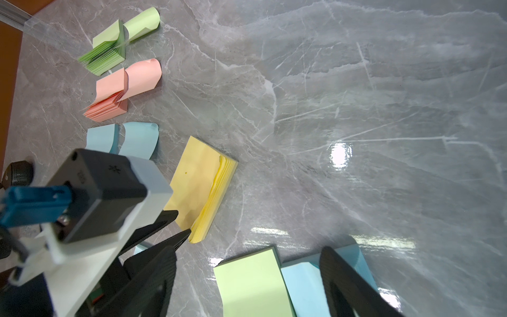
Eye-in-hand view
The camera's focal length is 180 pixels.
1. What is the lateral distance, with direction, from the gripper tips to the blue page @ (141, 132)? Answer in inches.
Left 6.8 in
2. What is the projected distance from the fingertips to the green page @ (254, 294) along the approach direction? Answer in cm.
4.5 cm
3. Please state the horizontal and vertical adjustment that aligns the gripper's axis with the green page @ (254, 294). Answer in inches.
Right 0.2 in, down 4.8 in
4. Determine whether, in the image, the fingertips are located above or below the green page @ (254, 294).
Above
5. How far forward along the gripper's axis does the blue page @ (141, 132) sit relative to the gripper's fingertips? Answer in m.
0.205 m
